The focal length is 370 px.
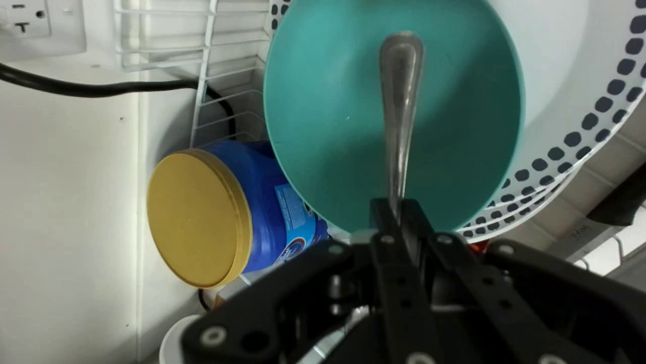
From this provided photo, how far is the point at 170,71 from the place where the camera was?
1.220 ft

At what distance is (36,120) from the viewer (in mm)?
317

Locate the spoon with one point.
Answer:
(402, 75)

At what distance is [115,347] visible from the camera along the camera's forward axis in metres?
0.675

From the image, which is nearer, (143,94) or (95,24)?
(95,24)

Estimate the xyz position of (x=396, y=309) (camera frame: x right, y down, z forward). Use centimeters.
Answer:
(1.6, 2.9, 8.6)

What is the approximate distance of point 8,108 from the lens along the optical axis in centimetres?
29.5

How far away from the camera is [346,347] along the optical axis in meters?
0.085

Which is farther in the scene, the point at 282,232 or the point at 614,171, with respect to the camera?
the point at 282,232

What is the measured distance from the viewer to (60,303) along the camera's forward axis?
1.601 feet

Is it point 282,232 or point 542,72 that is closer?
point 542,72

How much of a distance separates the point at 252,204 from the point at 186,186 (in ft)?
0.231

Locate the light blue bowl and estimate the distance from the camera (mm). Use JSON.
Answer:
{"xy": [323, 106], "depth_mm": 305}

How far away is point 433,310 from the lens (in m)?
0.095

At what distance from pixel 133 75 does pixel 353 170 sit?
227 millimetres

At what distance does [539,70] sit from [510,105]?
60 mm

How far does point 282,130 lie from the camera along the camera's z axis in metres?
0.290

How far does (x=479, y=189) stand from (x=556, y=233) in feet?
0.647

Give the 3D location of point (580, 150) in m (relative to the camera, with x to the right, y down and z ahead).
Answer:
(0.151, -0.019, 0.219)
